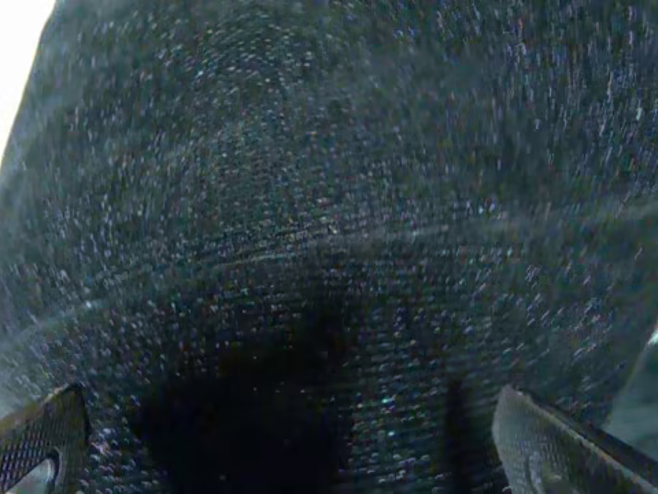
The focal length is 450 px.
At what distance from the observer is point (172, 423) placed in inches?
4.47

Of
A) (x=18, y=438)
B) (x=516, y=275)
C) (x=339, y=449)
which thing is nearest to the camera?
(x=18, y=438)

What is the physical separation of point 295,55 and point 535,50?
7.3 cm

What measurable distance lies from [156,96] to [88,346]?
85mm

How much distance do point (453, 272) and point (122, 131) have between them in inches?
4.52

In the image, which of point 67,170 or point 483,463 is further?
point 67,170

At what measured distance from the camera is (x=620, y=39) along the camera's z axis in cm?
13.6

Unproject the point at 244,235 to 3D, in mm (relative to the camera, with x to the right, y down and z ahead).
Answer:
(-23, -3, 119)

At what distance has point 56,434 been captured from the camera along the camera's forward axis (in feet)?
0.255

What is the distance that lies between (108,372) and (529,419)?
10.2cm

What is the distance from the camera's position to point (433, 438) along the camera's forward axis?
119 mm

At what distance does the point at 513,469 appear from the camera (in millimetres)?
91

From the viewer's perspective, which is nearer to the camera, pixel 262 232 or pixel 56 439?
pixel 56 439

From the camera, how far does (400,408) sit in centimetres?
11.8

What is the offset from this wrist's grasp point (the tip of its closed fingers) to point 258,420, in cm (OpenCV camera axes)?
(-1.2, 0.9, 1.7)

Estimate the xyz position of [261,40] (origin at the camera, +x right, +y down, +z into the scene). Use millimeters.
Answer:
(-23, -69, 147)

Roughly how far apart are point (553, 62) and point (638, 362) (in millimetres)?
102

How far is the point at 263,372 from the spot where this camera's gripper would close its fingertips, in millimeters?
22

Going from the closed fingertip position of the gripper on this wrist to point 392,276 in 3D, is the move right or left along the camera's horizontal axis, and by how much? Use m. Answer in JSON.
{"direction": "right", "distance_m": 0.023}

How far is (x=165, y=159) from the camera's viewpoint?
0.438 ft

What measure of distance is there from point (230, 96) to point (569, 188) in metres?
0.108

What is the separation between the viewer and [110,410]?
0.115 meters

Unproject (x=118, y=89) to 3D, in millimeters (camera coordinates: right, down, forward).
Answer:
(-76, -57, 155)

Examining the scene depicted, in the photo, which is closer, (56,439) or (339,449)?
(56,439)

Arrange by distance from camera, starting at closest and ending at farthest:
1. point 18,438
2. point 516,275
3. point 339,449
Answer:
1. point 18,438
2. point 339,449
3. point 516,275

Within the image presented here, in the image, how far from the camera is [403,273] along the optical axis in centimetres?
12.3

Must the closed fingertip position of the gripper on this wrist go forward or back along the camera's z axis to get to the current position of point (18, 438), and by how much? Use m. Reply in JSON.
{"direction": "back", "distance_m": 0.027}
